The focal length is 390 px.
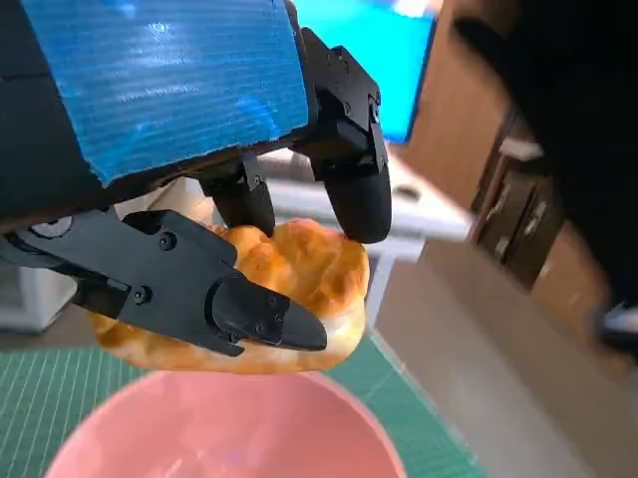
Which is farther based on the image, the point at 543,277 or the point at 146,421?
the point at 543,277

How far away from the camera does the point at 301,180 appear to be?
0.920 meters

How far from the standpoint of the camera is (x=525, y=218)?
7.824 feet

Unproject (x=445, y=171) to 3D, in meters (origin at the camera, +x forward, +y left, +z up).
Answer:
(3.228, -1.054, 0.578)

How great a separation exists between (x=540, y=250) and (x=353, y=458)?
91.64 inches

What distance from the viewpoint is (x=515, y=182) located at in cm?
254.5

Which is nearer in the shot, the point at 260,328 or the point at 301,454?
the point at 260,328

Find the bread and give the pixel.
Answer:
[290,273]

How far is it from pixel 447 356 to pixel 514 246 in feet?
3.783

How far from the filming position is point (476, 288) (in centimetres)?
236.2

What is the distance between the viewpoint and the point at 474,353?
5.595 ft

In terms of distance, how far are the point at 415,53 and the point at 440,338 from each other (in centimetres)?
123.6

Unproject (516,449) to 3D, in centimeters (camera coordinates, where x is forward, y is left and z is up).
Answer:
(125.1, -64.4, -67.3)

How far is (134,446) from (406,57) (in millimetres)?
1041

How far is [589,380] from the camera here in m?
1.680

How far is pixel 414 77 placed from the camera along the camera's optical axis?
3.369 feet

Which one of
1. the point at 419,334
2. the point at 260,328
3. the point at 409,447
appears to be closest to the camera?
the point at 260,328

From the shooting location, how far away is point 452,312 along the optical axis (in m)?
2.014

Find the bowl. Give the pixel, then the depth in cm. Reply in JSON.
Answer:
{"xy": [219, 438], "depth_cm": 29.3}
